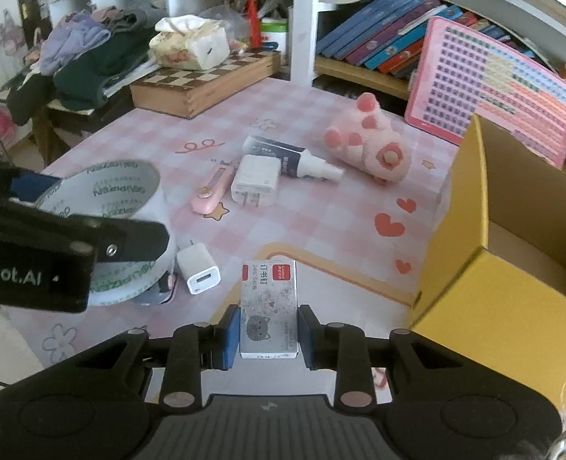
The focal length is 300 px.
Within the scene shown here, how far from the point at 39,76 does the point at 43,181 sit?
2.196 ft

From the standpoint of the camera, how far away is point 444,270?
0.18 metres

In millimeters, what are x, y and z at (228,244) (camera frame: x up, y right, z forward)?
(-13, -49, 271)

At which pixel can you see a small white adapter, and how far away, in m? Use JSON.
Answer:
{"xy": [199, 274], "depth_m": 0.221}

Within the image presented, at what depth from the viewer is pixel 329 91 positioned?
0.56 metres

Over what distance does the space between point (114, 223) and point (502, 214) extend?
1.291 ft

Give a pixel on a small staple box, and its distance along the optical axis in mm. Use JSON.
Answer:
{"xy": [269, 307], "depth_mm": 145}

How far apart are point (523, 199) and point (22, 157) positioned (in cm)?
253.7

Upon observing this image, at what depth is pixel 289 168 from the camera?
12.83 inches

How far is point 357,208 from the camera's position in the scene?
1.029 feet

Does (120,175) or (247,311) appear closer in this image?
(247,311)

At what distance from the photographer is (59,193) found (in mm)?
146

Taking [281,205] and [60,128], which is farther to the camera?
[60,128]

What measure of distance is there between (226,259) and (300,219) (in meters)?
0.09

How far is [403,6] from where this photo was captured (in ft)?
1.36

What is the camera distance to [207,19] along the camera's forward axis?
0.47 meters

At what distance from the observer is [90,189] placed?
0.17m

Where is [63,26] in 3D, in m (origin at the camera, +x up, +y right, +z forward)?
(0.481, -0.494, 0.435)

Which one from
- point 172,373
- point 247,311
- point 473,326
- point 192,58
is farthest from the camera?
point 192,58
